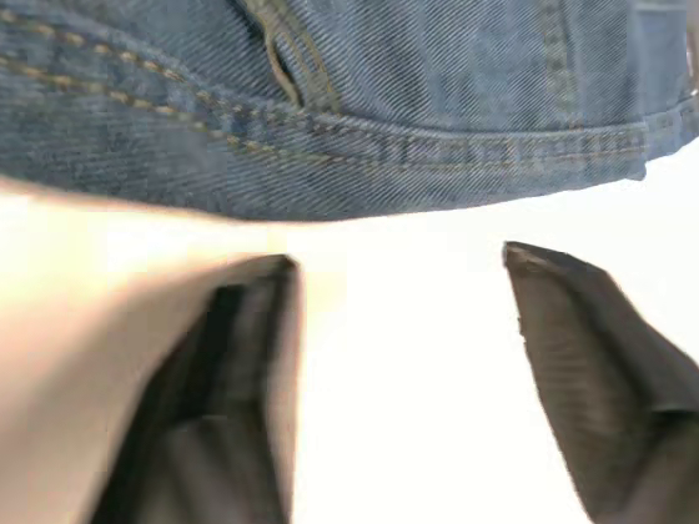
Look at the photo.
Prompt: If I'm looking through this camera, how far away is the spot at pixel (556,59), in m?
Response: Around 0.170 meters.

Prompt: Tell me the distance from the viewpoint to the spot at pixel (300,236). In m, please.
Response: 0.108 meters or so.

Prompt: Need depth of the spot at pixel (531,120) from the camera. In m, please.
Response: 0.162 meters, roughly.

Prompt: Work out how far the spot at pixel (226,166) is from the camera's viewpoint. In m, please.
Response: It's about 0.090 meters away.

